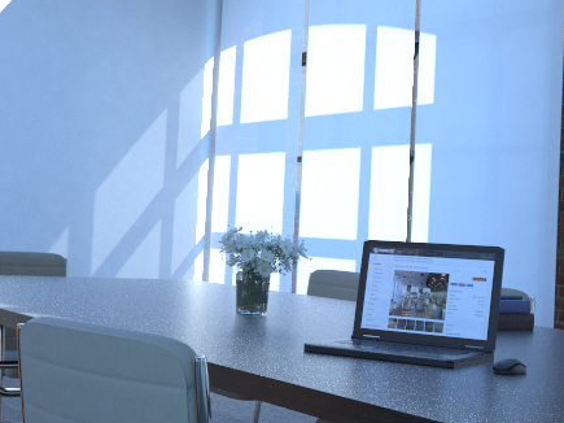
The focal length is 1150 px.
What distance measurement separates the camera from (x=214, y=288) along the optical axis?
218 inches

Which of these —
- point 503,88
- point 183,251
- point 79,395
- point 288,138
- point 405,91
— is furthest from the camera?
point 183,251

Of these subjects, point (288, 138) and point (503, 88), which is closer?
point (503, 88)

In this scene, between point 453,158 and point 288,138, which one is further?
point 288,138

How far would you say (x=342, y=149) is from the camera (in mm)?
7931

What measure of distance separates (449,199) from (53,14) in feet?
11.7

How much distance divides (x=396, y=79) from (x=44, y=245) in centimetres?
305

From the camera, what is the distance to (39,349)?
2.11 meters

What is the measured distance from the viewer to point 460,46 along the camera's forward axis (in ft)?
22.9

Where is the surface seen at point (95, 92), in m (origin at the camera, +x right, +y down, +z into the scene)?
(-1.47, -0.93, 8.93)

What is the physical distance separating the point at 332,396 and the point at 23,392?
1.94 ft

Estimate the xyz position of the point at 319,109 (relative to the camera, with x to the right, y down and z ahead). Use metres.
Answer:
(0.27, -0.73, 8.19)

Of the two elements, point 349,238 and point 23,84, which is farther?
point 23,84

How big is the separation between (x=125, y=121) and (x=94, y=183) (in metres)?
0.57

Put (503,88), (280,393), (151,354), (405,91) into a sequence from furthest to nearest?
(405,91) → (503,88) → (280,393) → (151,354)

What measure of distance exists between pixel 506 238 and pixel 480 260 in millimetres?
3713

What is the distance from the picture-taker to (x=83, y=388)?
2.00 m

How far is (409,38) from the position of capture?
739 centimetres

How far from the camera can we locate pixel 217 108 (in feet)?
31.3

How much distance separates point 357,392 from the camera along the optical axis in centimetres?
216

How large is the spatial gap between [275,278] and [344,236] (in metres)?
0.90

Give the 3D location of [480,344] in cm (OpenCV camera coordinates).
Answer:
(49, 33, 290)

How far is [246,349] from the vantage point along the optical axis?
2815mm
